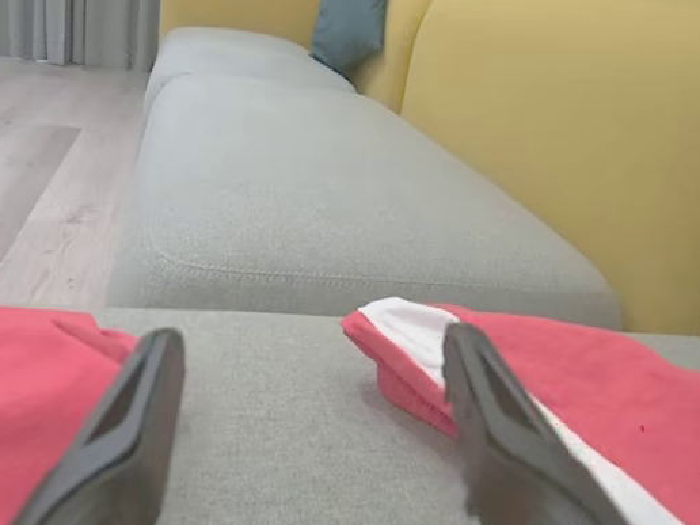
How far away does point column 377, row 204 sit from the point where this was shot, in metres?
That's 0.787m.
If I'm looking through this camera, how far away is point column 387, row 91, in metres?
1.796m.
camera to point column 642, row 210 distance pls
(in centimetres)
Close to 81.1cm.
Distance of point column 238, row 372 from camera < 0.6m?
yes
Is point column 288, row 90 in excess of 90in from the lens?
no
